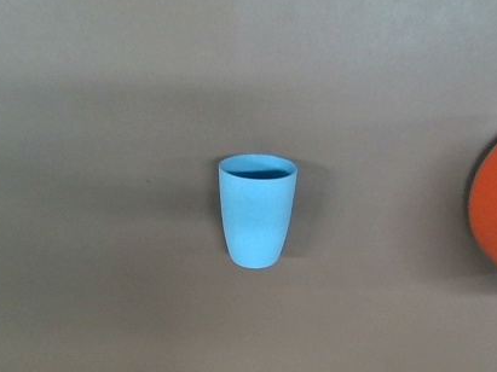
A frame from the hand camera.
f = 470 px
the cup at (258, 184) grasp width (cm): 7
